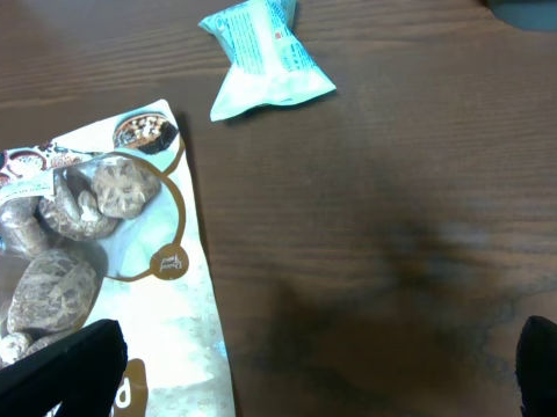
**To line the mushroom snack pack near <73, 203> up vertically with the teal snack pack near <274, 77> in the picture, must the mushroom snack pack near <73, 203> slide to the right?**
yes

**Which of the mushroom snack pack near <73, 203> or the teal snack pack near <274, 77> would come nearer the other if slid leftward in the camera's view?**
the teal snack pack

